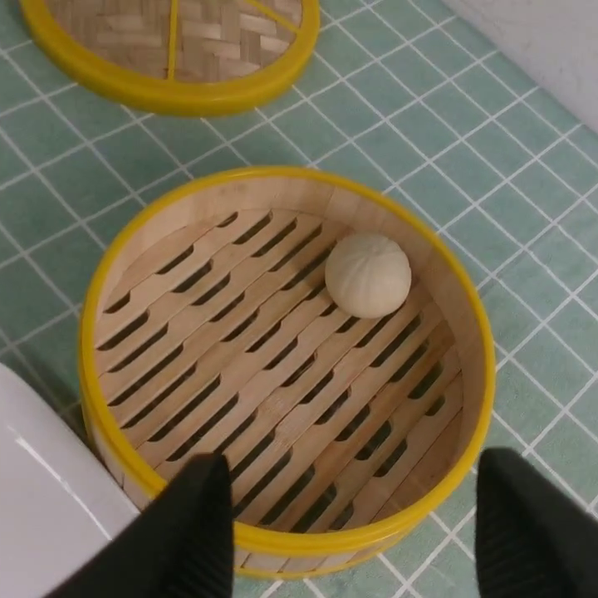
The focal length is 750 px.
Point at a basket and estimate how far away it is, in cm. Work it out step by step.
Position in the image: (337, 401)
Edge pixels: (106, 252), (462, 479)
Size in pixels = sqrt((462 - 106)**2 + (479 - 252)**2) = 422 px
True size ~ 22.1 cm
Depth = focal length * true size / size in pixels = 750 * 22.1 / 422 = 39.3 cm
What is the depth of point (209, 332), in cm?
43.2
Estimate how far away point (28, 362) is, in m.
0.427
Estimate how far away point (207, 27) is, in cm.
55.6
